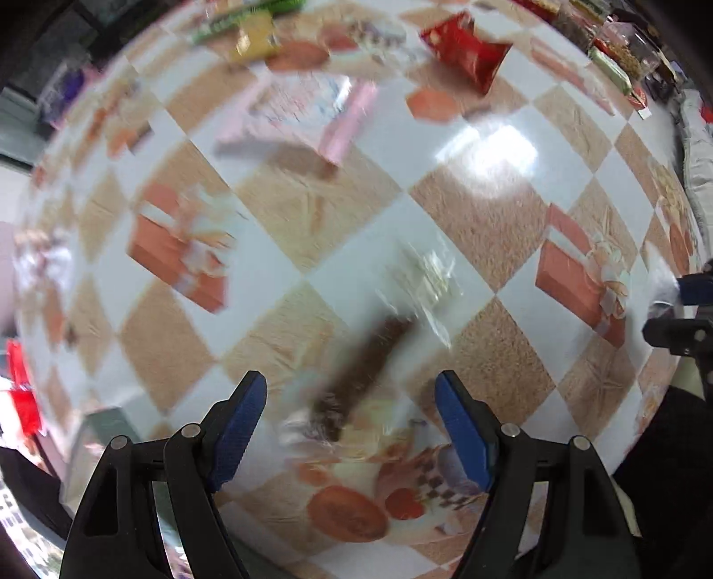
A straight line from the pink packet located at (308, 116) to the dark brown snack bar located at (369, 361) would be 13.0 cm long.
Relative to the camera, point (288, 238) sits at a depth of 12.2 cm.
The camera is separated from the pink packet located at (308, 116) by 12.2 cm.
In camera coordinates, point (170, 349) has a depth of 12.5 cm.
